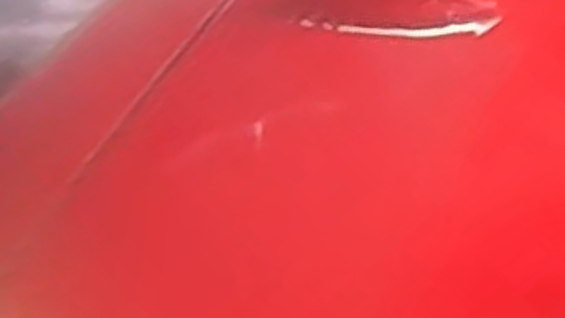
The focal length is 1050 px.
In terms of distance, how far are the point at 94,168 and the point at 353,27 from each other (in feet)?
0.742

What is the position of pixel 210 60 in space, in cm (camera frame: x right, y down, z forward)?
(-5.7, -7.9, 84.0)

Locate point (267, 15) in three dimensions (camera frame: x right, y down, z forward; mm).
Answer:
(-12, -119, 873)

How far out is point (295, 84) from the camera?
787 millimetres

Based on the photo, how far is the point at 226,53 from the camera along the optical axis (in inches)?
33.04

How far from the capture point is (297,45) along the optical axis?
2.724ft

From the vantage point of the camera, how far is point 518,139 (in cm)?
68.1

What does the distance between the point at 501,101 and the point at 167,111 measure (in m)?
0.256

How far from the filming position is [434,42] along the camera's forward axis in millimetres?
793

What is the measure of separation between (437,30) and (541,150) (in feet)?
0.543

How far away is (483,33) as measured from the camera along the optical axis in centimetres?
78.1

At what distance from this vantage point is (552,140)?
0.671 metres

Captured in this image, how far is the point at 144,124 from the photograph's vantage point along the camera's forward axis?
798 mm

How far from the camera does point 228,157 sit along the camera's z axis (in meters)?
0.748

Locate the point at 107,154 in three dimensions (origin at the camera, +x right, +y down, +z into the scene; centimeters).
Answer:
(-12.8, -0.4, 79.1)

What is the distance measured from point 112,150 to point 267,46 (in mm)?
148

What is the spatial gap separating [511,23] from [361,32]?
0.119 meters

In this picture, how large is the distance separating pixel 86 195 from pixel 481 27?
31.9 centimetres
